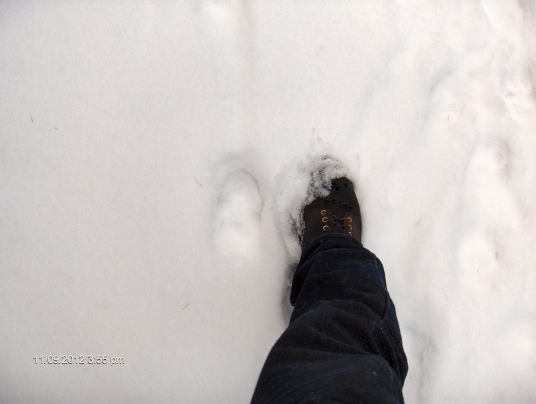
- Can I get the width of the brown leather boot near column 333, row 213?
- Looks like 111 mm.
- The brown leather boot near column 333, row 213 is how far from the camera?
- I'd estimate 945 mm.
